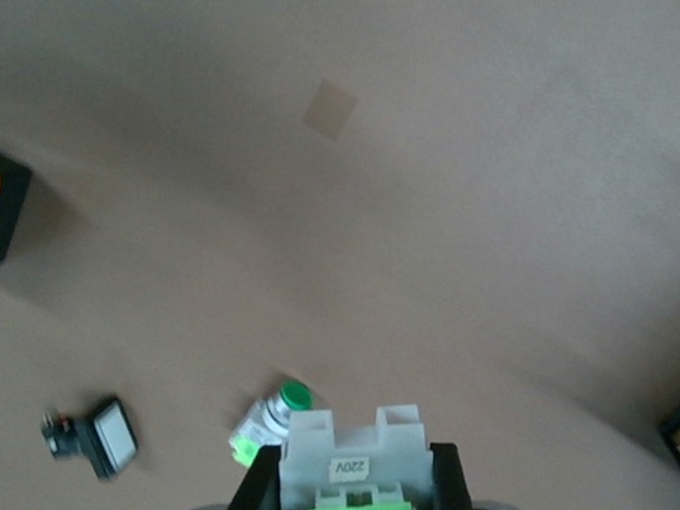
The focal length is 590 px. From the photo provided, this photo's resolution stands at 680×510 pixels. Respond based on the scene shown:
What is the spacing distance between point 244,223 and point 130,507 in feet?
0.86

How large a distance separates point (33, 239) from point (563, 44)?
0.36 metres

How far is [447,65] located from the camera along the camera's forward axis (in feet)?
1.11

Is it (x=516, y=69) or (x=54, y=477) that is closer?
(x=516, y=69)

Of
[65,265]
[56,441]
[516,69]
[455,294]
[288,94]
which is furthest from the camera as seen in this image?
[56,441]

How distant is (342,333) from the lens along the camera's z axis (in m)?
0.40

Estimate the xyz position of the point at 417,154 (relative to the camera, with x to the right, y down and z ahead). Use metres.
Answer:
(0.048, -0.062, 0.357)

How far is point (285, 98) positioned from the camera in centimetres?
35.6

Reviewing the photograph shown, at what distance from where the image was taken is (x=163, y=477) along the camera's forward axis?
1.524ft

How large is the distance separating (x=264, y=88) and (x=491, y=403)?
10.34 inches

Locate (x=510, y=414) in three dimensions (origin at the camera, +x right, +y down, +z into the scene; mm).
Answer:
(123, 115, 409)

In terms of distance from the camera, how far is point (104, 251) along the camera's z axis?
1.331 feet

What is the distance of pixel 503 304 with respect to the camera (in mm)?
382

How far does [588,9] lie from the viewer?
1.041ft

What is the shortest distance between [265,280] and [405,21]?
0.19 meters

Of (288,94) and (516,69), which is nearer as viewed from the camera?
(516,69)

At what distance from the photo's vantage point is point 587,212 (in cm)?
35.5

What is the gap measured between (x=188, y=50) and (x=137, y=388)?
0.24m

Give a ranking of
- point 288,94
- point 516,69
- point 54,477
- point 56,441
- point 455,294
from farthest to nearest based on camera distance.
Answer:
point 54,477 → point 56,441 → point 455,294 → point 288,94 → point 516,69

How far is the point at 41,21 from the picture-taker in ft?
1.18

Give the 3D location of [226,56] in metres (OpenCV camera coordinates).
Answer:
(-0.067, -0.118, 0.353)

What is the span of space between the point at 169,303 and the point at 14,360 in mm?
131
